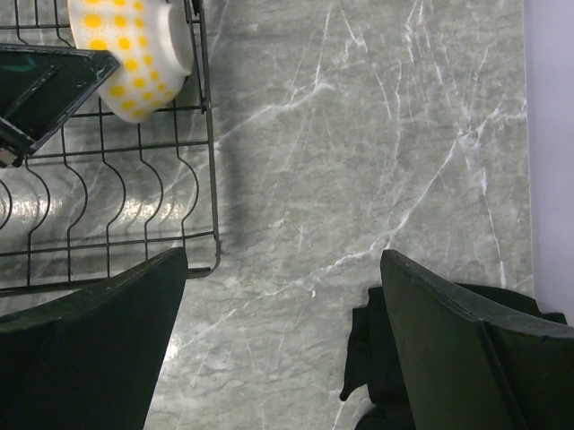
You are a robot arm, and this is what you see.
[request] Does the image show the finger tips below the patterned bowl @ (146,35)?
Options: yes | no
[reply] yes
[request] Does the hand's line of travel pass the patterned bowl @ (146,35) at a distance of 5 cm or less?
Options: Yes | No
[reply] No
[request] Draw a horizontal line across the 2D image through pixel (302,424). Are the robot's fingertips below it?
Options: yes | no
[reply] no
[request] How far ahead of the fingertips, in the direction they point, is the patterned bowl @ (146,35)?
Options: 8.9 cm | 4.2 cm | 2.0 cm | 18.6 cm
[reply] 18.6 cm
